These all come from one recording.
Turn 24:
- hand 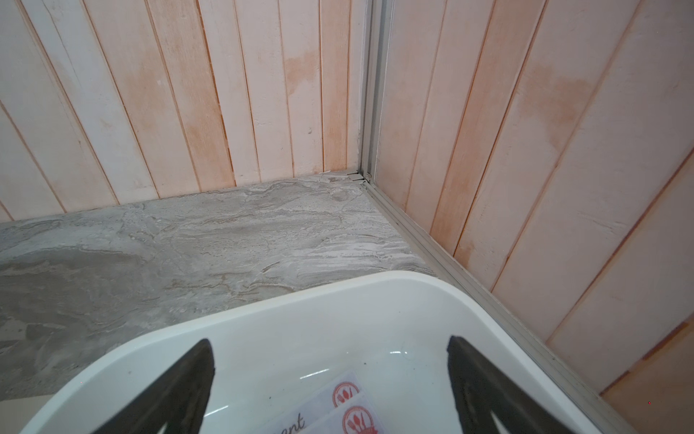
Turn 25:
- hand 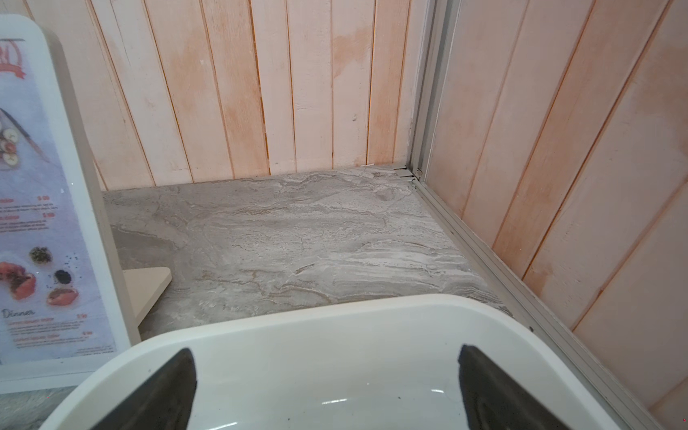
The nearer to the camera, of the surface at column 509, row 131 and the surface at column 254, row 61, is the surface at column 509, row 131.
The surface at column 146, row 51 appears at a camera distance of 37 cm.
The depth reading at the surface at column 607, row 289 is 26 cm.
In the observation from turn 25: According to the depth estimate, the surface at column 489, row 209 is 38 cm from the camera.
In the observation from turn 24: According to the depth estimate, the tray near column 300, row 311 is 17 cm from the camera.
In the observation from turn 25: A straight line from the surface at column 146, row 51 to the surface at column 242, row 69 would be 13 cm long.
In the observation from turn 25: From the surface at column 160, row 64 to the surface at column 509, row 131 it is 49 cm.
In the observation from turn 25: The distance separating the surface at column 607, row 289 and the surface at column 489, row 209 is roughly 15 cm.
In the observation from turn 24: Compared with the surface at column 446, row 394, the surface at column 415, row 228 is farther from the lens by 22 cm.
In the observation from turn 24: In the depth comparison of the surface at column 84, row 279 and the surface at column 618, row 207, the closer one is the surface at column 618, row 207.
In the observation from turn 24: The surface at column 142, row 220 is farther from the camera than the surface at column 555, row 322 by 11 cm.
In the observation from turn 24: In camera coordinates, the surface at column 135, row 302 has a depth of 24 cm.
